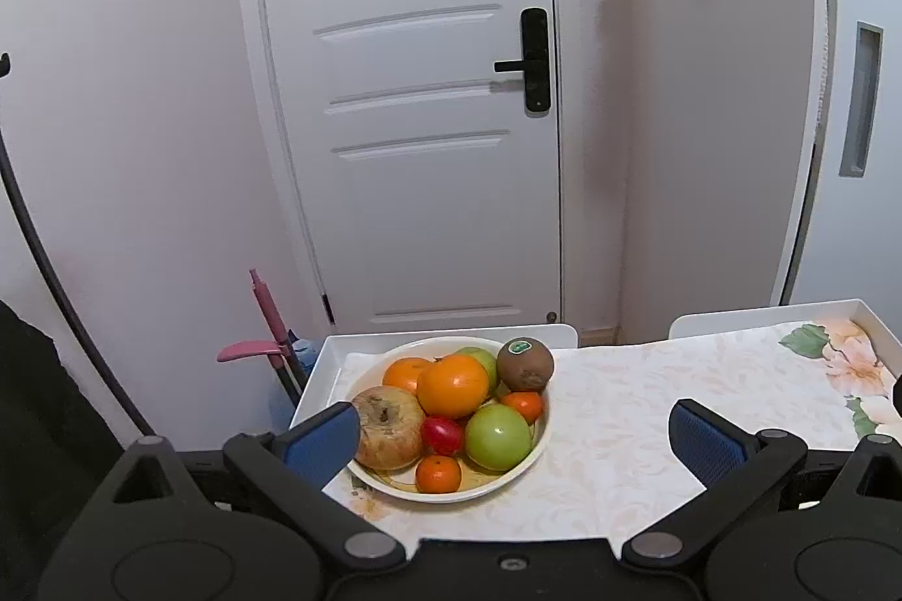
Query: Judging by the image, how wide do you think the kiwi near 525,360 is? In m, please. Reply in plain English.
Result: The estimated width of the kiwi near 525,360 is 0.049 metres.
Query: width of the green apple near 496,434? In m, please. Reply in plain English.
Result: The green apple near 496,434 is approximately 0.053 metres in width.
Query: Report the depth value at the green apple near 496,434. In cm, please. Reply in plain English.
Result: From the viewpoint of this photo, the green apple near 496,434 is 37.0 centimetres away.
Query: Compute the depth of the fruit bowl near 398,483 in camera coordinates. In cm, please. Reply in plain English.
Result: Along the camera's viewing axis, the fruit bowl near 398,483 is 37.7 centimetres out.
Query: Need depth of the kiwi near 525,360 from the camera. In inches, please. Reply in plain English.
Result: Looking through the camera, the kiwi near 525,360 is about 16.3 inches away.
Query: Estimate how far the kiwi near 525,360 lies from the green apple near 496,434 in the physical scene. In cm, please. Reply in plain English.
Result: The Euclidean distance from the green apple near 496,434 to the kiwi near 525,360 measures 7.3 centimetres.
